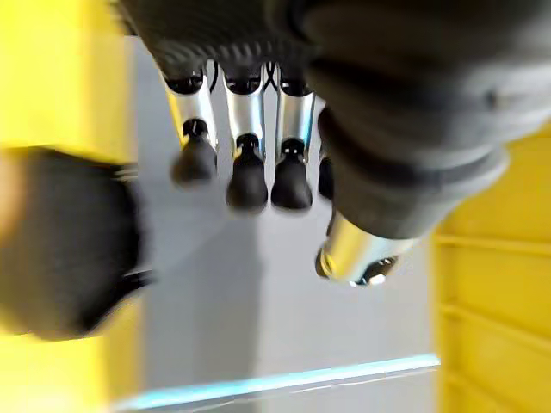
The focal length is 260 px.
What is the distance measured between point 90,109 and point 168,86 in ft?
0.384

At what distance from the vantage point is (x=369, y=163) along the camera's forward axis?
61mm

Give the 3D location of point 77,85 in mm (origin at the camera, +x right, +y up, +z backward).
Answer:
(-143, 90, -179)

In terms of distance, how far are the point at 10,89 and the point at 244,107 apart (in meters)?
0.115

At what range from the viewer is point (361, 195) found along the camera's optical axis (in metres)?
0.069

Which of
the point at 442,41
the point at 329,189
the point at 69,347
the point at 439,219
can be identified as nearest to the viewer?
the point at 442,41

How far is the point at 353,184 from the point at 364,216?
0.037 ft

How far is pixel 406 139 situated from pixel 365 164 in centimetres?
1.1

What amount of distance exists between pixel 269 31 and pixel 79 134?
17.5 centimetres

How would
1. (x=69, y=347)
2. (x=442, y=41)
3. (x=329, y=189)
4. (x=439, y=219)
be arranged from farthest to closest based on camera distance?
1. (x=69, y=347)
2. (x=329, y=189)
3. (x=439, y=219)
4. (x=442, y=41)

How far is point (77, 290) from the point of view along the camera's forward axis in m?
0.152

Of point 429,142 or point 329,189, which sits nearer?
point 429,142

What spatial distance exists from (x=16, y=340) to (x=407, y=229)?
0.630 ft

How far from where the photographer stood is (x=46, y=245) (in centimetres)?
13.7

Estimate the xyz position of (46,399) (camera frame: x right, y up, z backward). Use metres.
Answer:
(-0.137, -0.106, -0.145)

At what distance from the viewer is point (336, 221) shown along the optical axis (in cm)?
8.8

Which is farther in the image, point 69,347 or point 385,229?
point 69,347

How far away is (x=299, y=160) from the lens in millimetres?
143

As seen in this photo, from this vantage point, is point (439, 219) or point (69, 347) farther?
point (69, 347)

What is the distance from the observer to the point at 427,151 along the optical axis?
0.053m

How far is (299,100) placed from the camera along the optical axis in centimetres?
12.4

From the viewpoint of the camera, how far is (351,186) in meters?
0.069

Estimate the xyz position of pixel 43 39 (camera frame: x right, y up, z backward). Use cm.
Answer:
(-14.1, 10.4, -14.9)
